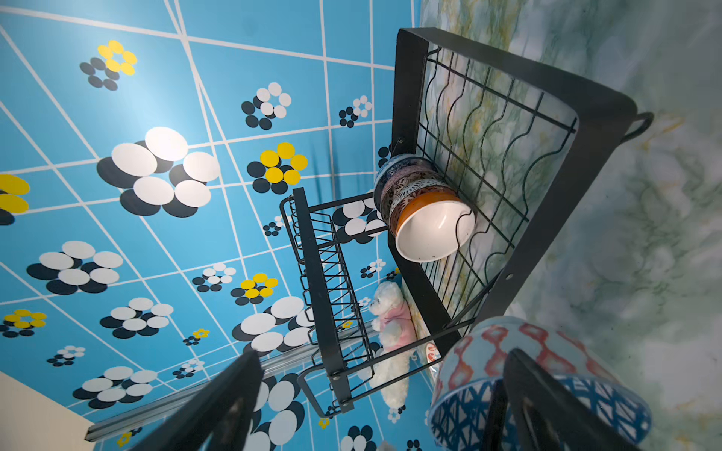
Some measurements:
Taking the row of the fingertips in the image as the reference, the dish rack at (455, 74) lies above it.
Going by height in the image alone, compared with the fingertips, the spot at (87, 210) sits higher.
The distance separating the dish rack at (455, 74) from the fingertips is 14 inches.
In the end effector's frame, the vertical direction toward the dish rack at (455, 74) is up.
